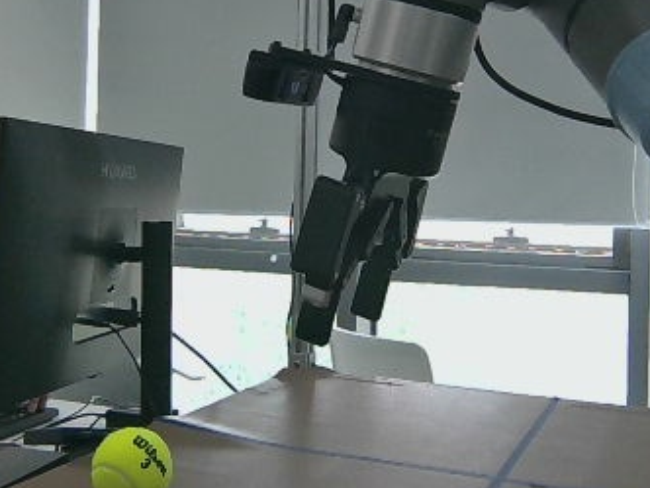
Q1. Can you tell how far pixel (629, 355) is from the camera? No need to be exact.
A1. 255 centimeters from the camera.

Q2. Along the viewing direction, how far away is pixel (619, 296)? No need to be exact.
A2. About 262 centimeters from the camera.

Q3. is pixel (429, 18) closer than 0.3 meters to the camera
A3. nope

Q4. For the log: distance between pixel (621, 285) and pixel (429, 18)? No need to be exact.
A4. Best guess: 222 centimeters.

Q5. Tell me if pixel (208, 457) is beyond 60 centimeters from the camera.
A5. yep

